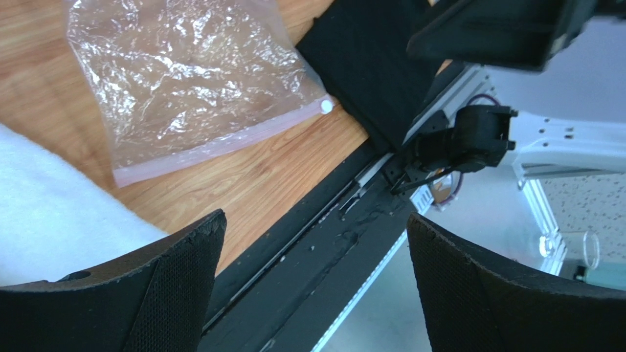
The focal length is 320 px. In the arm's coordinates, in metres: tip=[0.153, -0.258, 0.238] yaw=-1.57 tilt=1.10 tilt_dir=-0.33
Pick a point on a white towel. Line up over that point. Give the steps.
White towel: pixel (70, 229)
Where the gripper would land: (201, 218)
Gap right in the image ≈ -0.107 m
Gap up in the image ≈ -0.009 m
Image right, in the arm's axes = (cos(yaw), sin(yaw)) = (cos(-1.57), sin(-1.57)) = (0.001, -1.000)
Image up, in the arm's axes = (-sin(yaw), cos(yaw)) = (1.000, 0.001)
Move = gap right × image right + gap up × image up = -0.107 × (0.001, -1.000) + (-0.009) × (1.000, 0.001) = (-0.009, 0.107) m
Target = tip + move = (0.153, -0.258) + (-0.009, 0.107) = (0.144, -0.151) m
Distance to move = √((-0.009)² + 0.107²) = 0.107 m
Lined up before the move (within 0.02 m)? 0.107 ≥ 0.02, so no
